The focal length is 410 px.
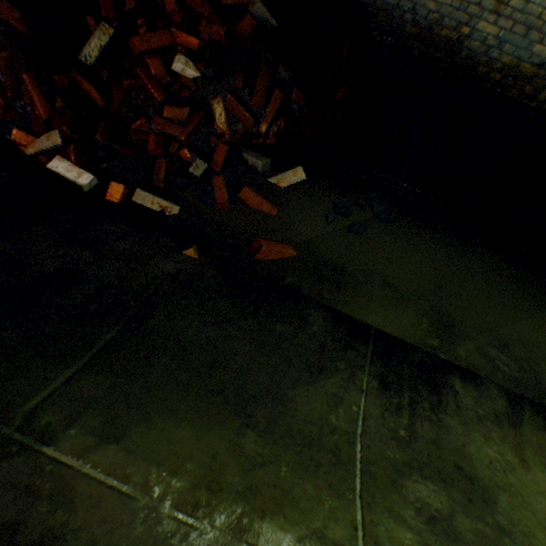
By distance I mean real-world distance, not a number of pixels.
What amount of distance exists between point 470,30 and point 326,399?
12.7ft

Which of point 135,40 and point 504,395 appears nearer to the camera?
point 504,395

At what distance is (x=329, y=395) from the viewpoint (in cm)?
216

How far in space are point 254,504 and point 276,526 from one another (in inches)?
3.9

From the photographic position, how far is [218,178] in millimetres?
3110

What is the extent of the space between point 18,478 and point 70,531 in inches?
9.1

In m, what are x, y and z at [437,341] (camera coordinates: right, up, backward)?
(1.10, -0.44, -2.79)

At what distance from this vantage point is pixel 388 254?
3195 millimetres

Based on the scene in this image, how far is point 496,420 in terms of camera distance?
2.38 metres

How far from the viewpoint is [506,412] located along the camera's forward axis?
2432 millimetres

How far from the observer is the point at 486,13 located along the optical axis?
12.0 feet

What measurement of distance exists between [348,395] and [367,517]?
590 mm

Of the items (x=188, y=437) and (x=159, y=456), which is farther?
(x=188, y=437)

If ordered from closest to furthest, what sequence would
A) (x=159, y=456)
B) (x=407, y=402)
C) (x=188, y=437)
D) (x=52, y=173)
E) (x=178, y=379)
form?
(x=159, y=456), (x=188, y=437), (x=178, y=379), (x=407, y=402), (x=52, y=173)

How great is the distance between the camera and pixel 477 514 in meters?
1.92

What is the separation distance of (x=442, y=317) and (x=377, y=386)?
0.95m

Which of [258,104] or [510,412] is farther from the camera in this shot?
[258,104]

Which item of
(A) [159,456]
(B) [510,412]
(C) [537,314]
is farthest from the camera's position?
(C) [537,314]

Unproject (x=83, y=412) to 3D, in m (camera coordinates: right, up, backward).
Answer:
(-0.69, -0.49, -1.58)

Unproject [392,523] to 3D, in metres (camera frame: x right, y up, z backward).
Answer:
(0.47, -0.96, -1.71)

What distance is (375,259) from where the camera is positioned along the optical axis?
3.12 metres

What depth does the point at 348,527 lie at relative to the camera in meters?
1.61

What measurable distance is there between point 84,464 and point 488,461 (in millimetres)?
1891
